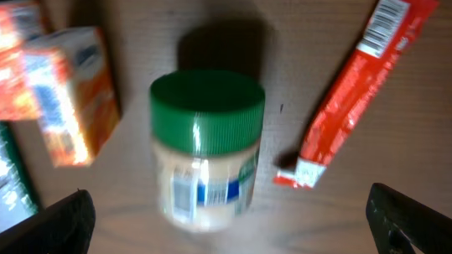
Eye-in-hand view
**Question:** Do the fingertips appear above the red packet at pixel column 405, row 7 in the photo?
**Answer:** No

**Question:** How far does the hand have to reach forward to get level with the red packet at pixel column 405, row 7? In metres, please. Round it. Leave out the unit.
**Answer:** 0.09

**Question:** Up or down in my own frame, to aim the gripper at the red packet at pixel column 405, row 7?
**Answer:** up

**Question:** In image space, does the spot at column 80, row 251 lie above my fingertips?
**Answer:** No

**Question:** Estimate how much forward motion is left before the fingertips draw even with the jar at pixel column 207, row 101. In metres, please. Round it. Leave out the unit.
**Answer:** 0.06

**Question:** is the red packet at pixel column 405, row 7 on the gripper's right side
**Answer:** Yes

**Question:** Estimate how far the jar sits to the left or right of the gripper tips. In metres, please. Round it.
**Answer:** 0.01 left

